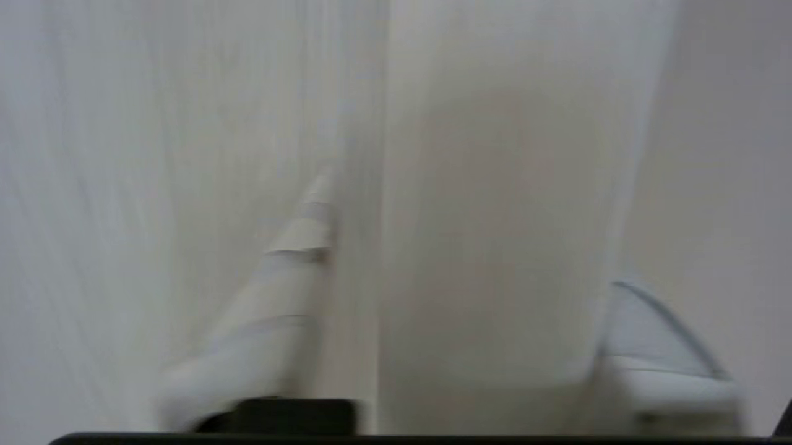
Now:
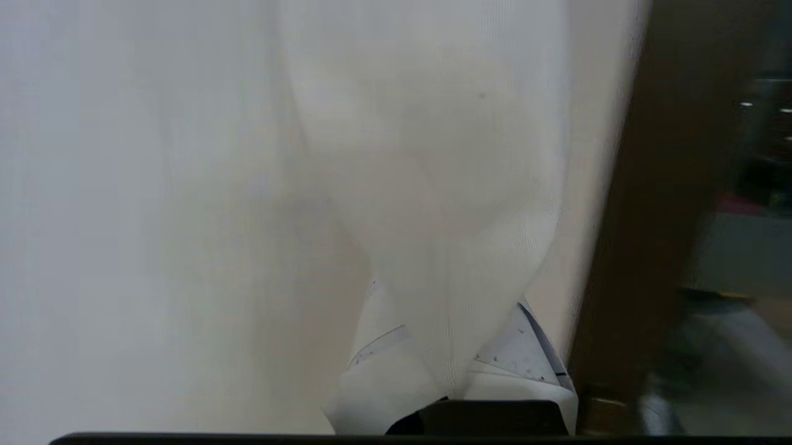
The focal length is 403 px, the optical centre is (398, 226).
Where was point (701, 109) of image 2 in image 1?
out of view
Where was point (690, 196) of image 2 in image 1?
out of view
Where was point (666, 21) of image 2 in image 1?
out of view
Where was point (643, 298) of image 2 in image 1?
out of view
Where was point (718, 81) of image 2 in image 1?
out of view
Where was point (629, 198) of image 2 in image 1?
out of view
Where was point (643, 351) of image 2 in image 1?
out of view
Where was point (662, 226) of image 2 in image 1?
out of view
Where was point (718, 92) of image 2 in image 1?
out of view
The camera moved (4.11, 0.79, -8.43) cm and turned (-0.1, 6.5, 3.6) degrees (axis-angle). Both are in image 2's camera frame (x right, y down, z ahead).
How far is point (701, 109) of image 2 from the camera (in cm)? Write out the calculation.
Match in image 1: out of view, so can't triangulate
Estimated depth ≈ 28.8 cm
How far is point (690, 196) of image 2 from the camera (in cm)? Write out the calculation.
Match in image 1: out of view, so can't triangulate
Estimated depth ≈ 31.0 cm
